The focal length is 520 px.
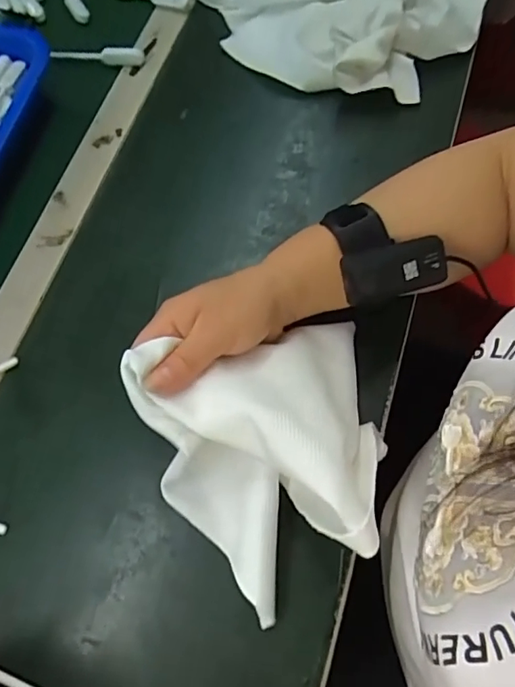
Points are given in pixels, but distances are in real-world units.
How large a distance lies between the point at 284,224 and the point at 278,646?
12.44 inches

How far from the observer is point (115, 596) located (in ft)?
1.17

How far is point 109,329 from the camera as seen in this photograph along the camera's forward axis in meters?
0.44

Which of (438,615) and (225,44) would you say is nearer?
(438,615)

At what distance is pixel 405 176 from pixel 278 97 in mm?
187

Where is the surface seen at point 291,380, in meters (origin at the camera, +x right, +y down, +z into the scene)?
(0.023, 0.024, 0.342)

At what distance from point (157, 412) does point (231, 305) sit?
8.3cm

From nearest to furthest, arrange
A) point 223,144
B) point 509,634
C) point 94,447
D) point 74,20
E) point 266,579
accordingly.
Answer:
point 509,634 < point 266,579 < point 94,447 < point 223,144 < point 74,20

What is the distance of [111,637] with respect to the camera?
13.69 inches

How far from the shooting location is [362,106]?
47.6cm

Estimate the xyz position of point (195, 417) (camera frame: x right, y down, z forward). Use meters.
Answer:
(-0.038, 0.045, 0.323)

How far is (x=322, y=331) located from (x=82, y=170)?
27.8cm

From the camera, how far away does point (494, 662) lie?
0.23m

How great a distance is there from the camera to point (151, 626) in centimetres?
34.7

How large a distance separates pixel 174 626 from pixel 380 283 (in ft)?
0.85

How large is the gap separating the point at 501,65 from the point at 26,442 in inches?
51.19

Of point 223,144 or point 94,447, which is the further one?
point 223,144

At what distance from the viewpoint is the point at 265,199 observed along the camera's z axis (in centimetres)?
46.2

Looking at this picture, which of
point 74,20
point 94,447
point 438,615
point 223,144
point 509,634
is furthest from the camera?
point 74,20

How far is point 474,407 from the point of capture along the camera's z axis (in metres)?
0.31

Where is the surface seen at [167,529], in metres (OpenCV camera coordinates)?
(-0.062, 0.128, 0.365)

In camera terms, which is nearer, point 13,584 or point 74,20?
point 13,584

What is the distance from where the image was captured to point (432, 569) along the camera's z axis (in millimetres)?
291
